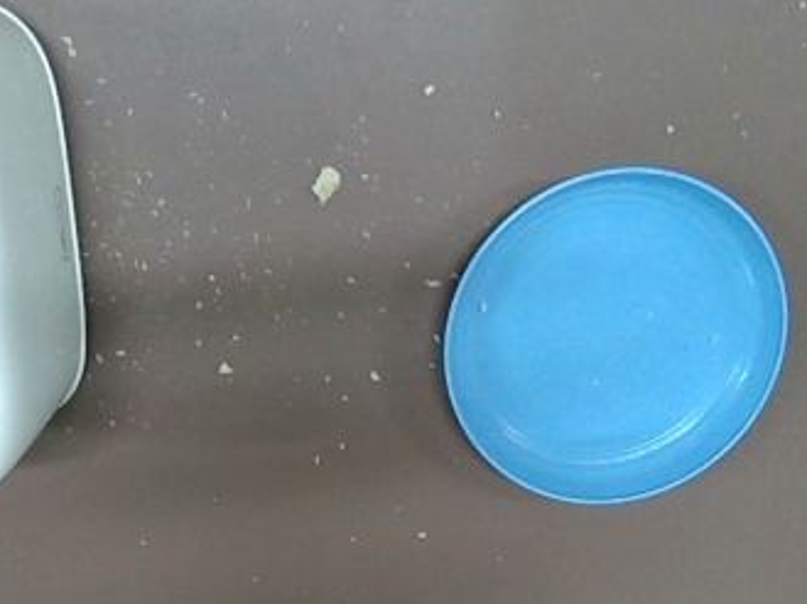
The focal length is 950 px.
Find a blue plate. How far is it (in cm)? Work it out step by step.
Location: (616, 335)
Opposite edges: (447, 335), (786, 335)
Span in the image = 786 - 447 = 339 px
Real span ≈ 19.6 cm
Depth = focal length · real span / span in the image = 950 · 19.6 / 339 = 54.9 cm
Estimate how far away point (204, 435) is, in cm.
57.9
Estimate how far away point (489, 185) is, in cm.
53.6
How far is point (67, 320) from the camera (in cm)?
50.5
